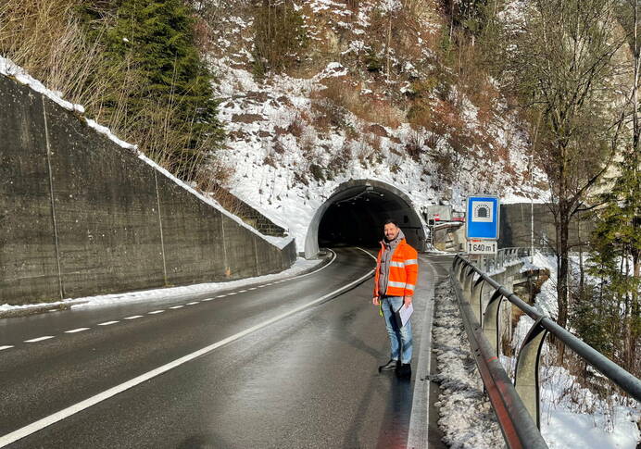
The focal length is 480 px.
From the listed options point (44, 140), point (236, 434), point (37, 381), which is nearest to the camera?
point (236, 434)

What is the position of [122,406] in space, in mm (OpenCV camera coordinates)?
(-2001, 1846, 4879)

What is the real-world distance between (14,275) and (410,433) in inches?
428

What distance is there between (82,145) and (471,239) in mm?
11181

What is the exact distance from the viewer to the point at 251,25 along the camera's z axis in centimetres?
5456

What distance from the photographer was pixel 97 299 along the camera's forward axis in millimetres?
13211

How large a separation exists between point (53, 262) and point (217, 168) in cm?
1720

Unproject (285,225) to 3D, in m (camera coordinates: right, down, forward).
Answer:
(-2.40, 0.06, 33.38)

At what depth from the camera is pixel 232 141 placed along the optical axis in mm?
39594

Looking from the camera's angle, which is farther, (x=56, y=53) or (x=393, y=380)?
(x=56, y=53)

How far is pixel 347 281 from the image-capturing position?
773 inches

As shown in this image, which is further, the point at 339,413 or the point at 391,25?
the point at 391,25

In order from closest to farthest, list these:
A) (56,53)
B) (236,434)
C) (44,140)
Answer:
1. (236,434)
2. (44,140)
3. (56,53)

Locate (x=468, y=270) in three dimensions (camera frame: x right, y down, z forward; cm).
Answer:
(323, 101, 1053)

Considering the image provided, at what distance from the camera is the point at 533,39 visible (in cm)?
1997

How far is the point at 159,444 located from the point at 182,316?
23.6 feet

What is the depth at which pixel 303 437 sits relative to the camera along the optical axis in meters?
4.21

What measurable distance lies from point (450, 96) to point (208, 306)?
49879 mm

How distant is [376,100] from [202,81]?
29600mm

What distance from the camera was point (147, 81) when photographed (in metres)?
21.4

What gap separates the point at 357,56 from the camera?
55.4 m

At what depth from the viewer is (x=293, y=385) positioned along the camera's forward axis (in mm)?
5773
